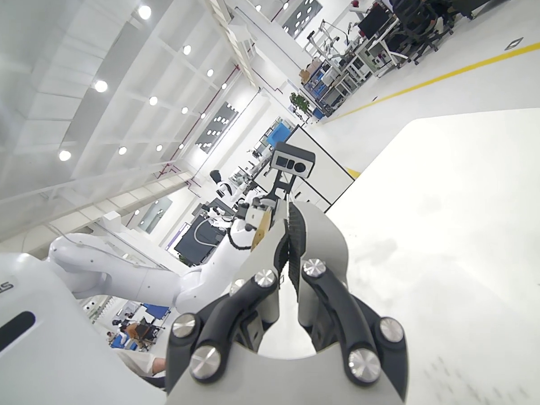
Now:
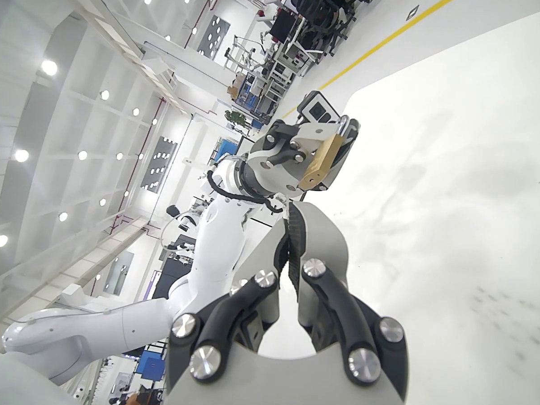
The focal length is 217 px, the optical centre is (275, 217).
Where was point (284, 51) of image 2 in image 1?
[368, 47]
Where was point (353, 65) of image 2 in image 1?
[437, 81]
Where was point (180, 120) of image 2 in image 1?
[248, 90]
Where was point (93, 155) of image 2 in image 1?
[162, 103]
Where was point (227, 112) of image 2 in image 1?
[293, 94]
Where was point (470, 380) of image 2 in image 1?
out of view
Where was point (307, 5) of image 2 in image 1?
[405, 6]
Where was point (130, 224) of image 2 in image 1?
[176, 174]
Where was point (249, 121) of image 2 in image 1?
[311, 108]
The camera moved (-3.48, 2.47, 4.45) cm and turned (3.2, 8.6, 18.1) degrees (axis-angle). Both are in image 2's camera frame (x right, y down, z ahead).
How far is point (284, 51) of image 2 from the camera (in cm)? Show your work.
Same point in image 1: (368, 47)
Lens distortion: too large to triangulate
Estimated depth ≈ 402.9 cm
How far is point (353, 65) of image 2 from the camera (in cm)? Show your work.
Same point in image 1: (437, 81)
Lens distortion: too large to triangulate
Estimated depth ≈ 245.1 cm
